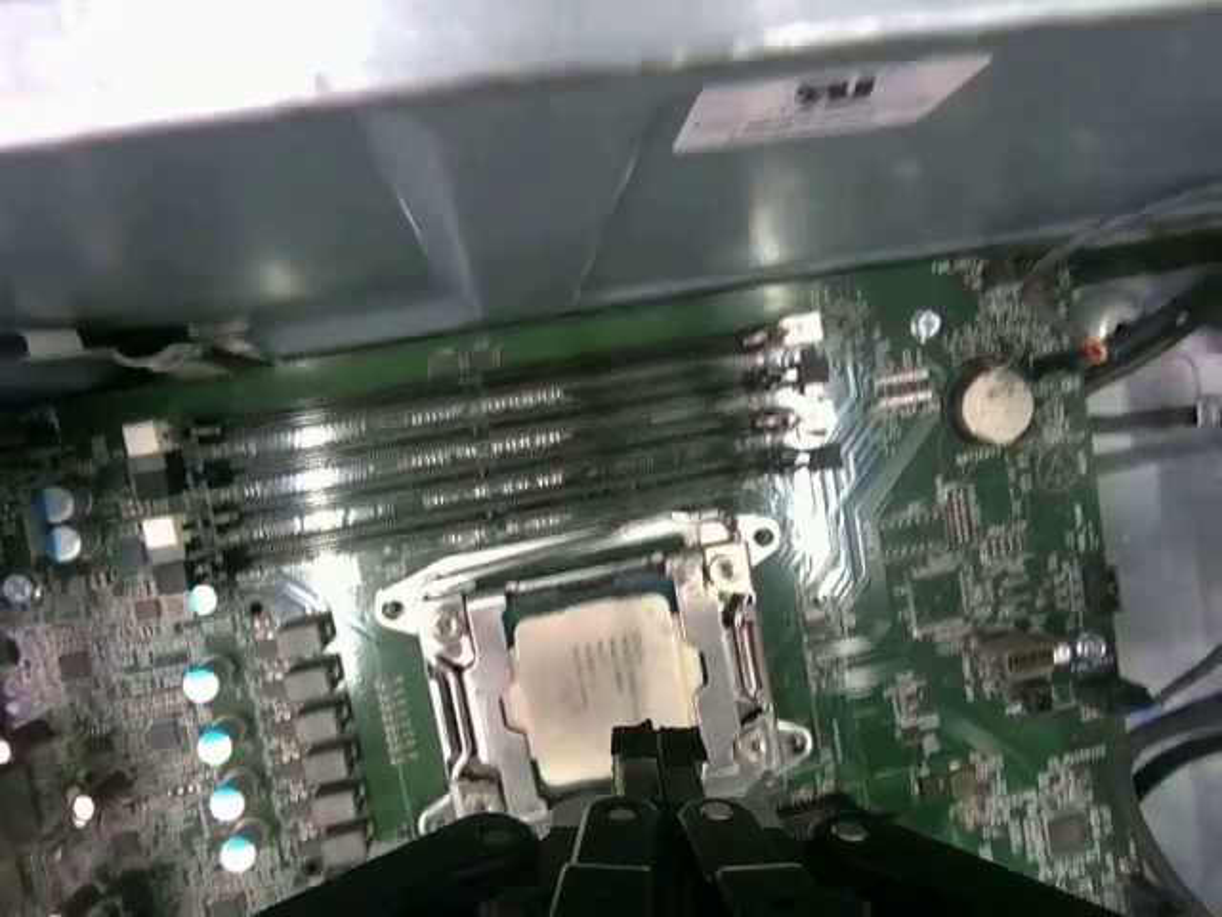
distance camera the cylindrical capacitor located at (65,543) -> 6.7 inches
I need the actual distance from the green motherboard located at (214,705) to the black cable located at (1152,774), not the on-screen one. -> 10.3 inches
